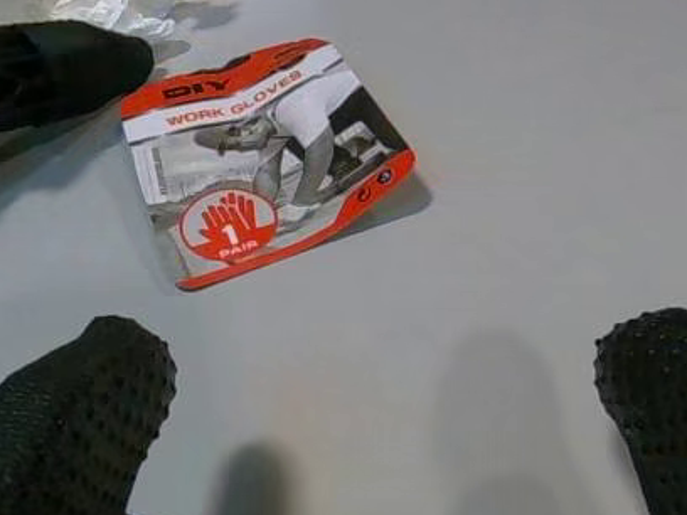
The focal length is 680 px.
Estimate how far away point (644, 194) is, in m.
0.172
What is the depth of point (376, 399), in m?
0.144
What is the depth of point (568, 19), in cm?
23.4
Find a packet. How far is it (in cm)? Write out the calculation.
Pixel: (263, 152)
Opposite edges: (143, 198), (381, 111)
Span in pixels = √((381 - 143)² + (198 - 111)²) = 253 px
Actual span ≈ 7.1 cm
Distance = focal length × actual span / span in pixels = 680 × 7.1 / 253 = 19.1 cm
